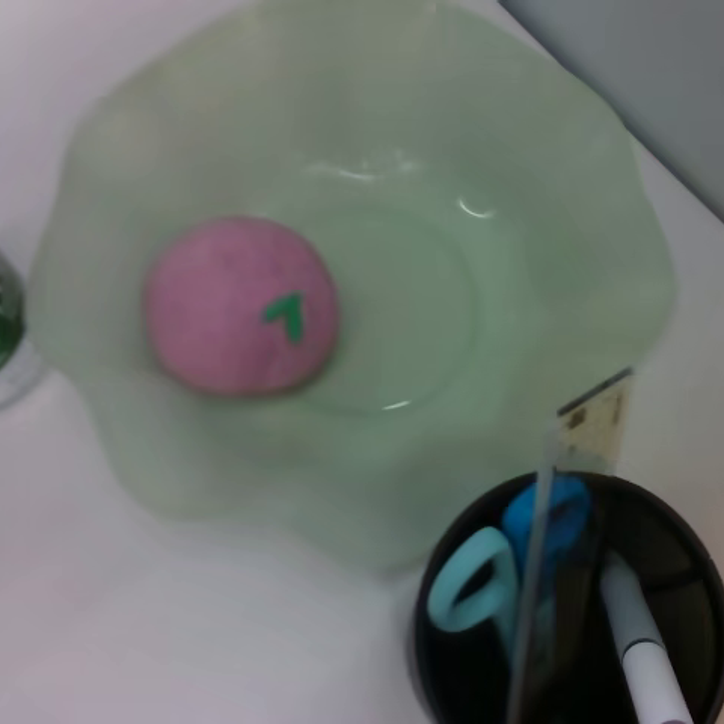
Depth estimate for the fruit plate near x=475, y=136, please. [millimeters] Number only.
369
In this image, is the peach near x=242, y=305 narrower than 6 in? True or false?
true
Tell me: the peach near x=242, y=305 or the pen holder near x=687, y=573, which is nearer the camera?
pen holder
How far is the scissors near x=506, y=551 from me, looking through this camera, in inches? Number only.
9.2
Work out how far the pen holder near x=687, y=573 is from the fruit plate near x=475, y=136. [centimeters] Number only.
20.0
